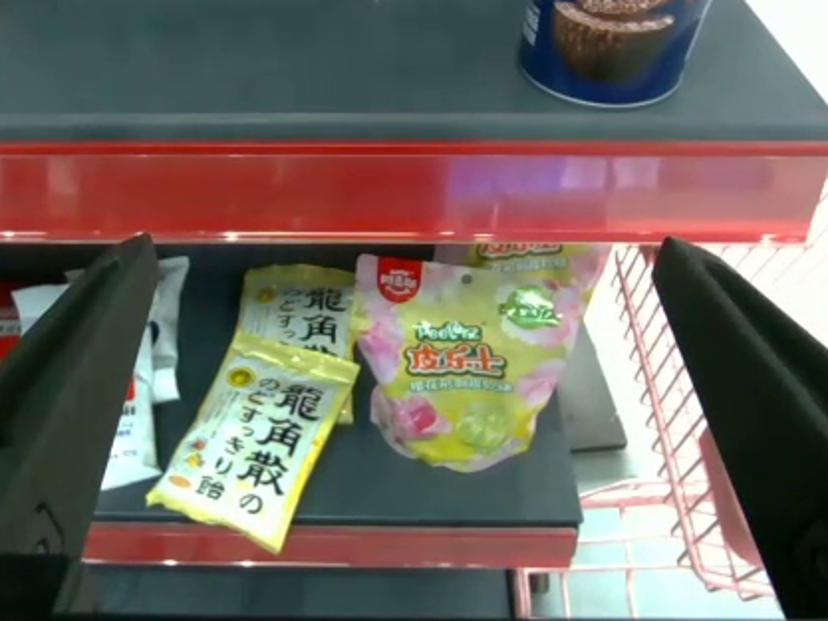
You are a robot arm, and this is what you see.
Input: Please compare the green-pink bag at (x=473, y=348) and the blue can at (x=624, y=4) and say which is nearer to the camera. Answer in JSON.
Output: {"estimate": "blue can"}
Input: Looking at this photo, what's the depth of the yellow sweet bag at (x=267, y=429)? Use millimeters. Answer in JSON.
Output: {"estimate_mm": 606}
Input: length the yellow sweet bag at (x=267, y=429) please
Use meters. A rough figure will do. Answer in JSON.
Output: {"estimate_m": 0.18}
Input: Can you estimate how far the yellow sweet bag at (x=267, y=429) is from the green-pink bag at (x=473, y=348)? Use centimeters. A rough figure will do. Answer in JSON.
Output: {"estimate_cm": 22}
